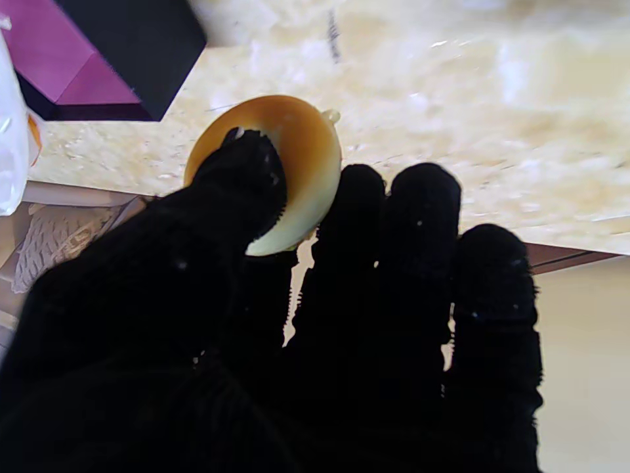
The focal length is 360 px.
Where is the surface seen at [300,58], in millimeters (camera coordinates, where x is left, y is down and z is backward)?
(10, -119, -242)

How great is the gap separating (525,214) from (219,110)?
28.0cm

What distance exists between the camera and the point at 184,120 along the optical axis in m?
0.346

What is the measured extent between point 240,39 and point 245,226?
21.4 centimetres

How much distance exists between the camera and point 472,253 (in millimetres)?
107

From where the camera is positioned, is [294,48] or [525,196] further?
[525,196]

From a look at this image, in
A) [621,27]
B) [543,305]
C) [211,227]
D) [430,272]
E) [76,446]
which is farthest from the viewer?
[543,305]

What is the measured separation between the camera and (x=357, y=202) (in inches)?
4.67

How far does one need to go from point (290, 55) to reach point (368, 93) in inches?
2.32

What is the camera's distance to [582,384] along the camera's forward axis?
11.80 inches

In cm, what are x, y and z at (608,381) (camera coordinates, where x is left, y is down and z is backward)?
(-23.2, 11.5, -29.5)

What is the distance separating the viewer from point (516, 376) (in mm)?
103

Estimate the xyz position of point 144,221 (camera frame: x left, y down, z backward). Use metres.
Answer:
(0.031, -0.003, -0.063)

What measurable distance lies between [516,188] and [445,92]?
0.362 ft

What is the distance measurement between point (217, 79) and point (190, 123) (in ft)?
0.271

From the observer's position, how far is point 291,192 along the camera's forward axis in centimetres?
10.3

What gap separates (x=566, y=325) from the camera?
12.96 inches

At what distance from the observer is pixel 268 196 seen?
0.286ft

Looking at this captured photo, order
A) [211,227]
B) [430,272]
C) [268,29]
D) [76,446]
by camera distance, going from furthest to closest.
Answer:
[268,29] → [430,272] → [211,227] → [76,446]

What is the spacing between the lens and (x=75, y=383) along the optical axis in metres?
0.050

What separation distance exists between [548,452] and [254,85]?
361 millimetres

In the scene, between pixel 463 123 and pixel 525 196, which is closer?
pixel 463 123

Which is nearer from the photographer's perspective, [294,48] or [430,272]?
[430,272]
